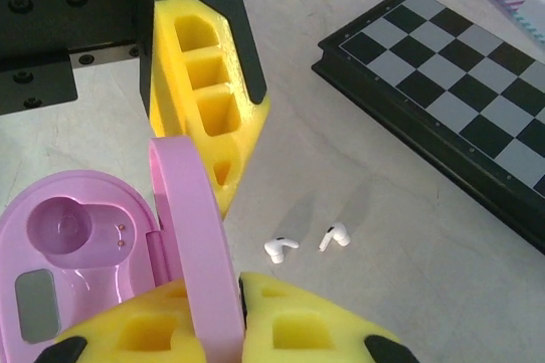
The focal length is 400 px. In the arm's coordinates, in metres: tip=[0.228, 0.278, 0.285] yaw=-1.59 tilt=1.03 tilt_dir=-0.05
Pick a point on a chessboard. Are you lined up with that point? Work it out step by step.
Chessboard: pixel (455, 89)
Where the gripper would land if it went straight down: (224, 295)
Offset right in the picture ≈ 0.266 m
Offset up in the picture ≈ 0.262 m
Picture right, in the arm's axes = (cos(yaw), sin(yaw)) = (cos(-1.59), sin(-1.59)) = (-0.019, -1.000)
Picture up, in the arm's axes = (-sin(yaw), cos(yaw)) = (1.000, -0.019)
Move = offset right · picture right + offset up · picture up = 0.266 · (-0.019, -1.000) + 0.262 · (1.000, -0.019) = (0.257, -0.271) m
New position = tip + move = (0.228, 0.278) + (0.257, -0.271) = (0.485, 0.007) m
Length of the move = √(0.257² + (-0.271)²) = 0.373 m
Lined up (within 0.02 m)? 0.373 ≥ 0.02, so no
